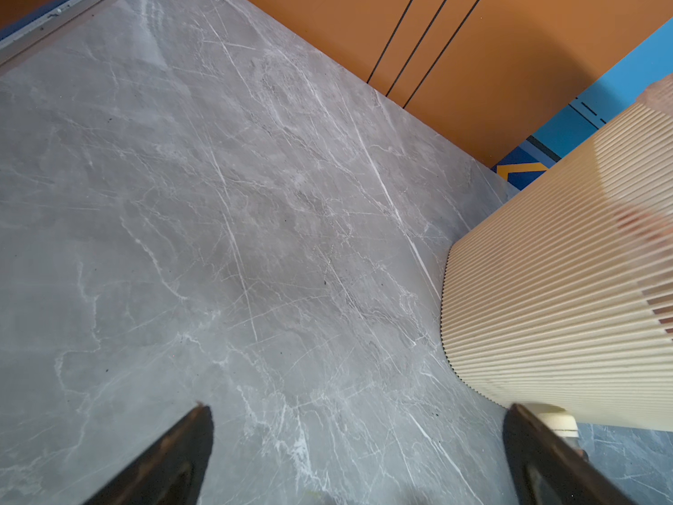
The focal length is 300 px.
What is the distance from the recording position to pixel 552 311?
222 millimetres

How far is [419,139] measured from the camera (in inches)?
19.13

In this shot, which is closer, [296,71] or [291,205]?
[291,205]

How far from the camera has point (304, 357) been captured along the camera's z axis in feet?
0.922

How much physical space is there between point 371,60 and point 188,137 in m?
0.307

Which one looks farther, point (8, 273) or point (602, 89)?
point (602, 89)

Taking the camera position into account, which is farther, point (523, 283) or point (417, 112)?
point (417, 112)

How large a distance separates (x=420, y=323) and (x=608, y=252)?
0.193m

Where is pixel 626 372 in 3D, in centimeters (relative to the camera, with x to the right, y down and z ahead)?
(19.2, 7.4, 18.6)

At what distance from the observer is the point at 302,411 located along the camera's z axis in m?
0.263

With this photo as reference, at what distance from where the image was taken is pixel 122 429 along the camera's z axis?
21.7 centimetres

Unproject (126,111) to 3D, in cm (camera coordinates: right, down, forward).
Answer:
(-20.0, -12.7, 30.7)

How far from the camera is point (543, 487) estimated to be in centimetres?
7.7

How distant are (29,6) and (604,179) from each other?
579 mm

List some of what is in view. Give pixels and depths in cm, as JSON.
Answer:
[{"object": "bin", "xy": [592, 289], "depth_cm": 19.4}]

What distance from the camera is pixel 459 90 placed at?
465 mm

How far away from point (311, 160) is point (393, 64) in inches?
8.90

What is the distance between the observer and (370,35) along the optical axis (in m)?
0.444
